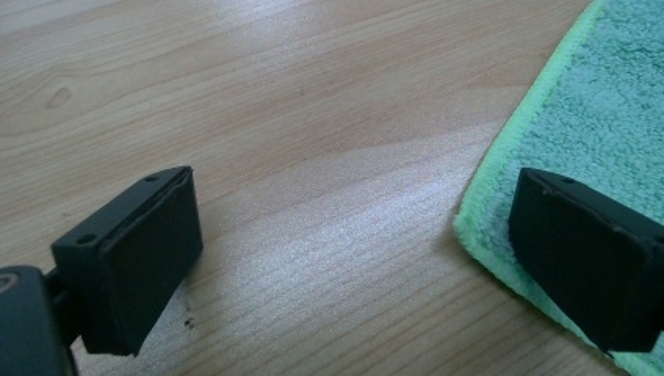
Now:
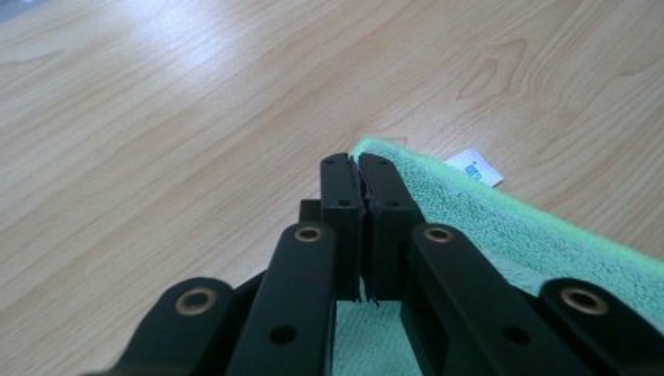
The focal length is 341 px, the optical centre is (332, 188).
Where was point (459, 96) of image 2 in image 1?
out of view
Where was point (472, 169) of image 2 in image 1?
out of view
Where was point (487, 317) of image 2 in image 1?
on the gripper
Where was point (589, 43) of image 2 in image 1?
out of view
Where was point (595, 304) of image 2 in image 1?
on the gripper
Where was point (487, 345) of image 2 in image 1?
on the gripper
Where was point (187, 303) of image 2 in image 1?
on the gripper
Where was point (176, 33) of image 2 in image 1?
out of view
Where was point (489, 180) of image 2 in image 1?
out of view
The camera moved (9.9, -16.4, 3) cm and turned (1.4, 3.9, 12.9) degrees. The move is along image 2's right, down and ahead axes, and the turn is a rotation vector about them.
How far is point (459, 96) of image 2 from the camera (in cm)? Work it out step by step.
In image 1: out of view, so can't triangulate
Depth by eye ≈ 17.3 cm
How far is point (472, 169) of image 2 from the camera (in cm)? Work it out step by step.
In image 1: out of view, so can't triangulate
Depth by eye ≈ 15.5 cm
